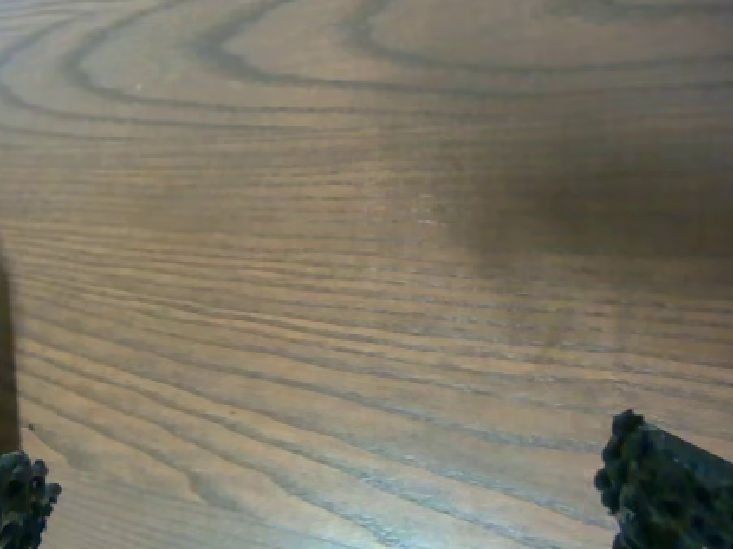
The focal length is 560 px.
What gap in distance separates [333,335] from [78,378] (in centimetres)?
15.3

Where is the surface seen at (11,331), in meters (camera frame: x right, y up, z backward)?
(-0.218, -0.035, -0.321)

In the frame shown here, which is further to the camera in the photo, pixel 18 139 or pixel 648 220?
pixel 18 139

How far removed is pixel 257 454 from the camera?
0.840 feet

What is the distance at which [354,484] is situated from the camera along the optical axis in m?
0.241

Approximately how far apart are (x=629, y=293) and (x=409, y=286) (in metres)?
0.086

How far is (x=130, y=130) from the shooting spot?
32.8 centimetres

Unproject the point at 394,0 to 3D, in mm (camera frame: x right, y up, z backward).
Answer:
(13, 140, -292)

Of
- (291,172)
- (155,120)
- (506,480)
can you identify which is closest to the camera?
(506,480)

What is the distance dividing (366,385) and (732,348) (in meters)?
0.136

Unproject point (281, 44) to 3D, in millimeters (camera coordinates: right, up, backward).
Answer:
(-47, 127, -308)

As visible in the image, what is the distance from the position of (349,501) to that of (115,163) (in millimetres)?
235

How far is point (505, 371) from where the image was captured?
234mm

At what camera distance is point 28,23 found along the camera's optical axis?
385 millimetres

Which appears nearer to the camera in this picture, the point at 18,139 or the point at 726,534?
the point at 726,534

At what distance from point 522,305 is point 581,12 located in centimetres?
13.4

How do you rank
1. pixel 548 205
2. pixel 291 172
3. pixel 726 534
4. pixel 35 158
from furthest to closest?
1. pixel 35 158
2. pixel 291 172
3. pixel 548 205
4. pixel 726 534

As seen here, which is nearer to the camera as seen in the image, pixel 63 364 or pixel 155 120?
pixel 63 364

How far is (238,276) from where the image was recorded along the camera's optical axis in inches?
11.09

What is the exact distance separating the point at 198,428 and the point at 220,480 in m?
0.028

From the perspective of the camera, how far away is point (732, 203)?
22.5cm

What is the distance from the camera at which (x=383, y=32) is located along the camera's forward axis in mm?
289

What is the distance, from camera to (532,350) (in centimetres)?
23.3
